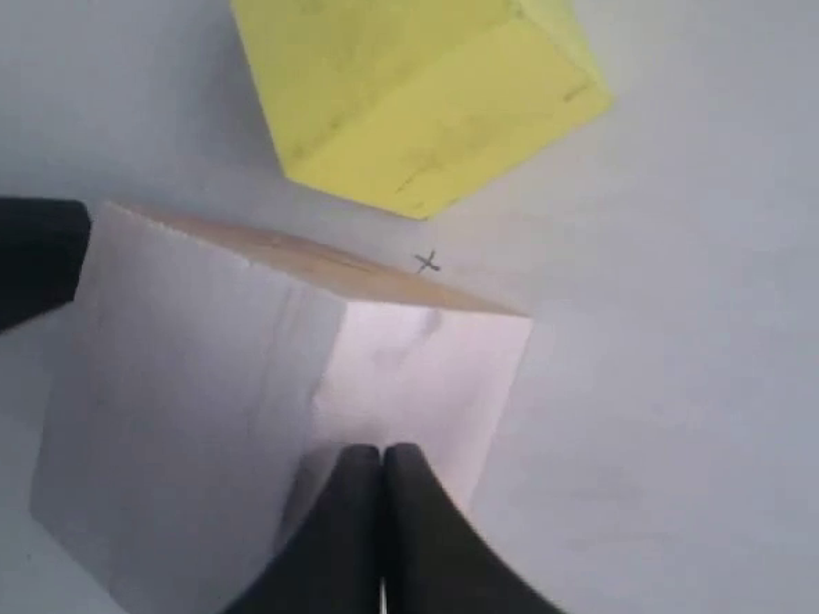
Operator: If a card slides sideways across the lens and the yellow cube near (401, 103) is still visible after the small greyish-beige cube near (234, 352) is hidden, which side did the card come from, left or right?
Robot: left
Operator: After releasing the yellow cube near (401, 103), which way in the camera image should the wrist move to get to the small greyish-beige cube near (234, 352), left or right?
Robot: left
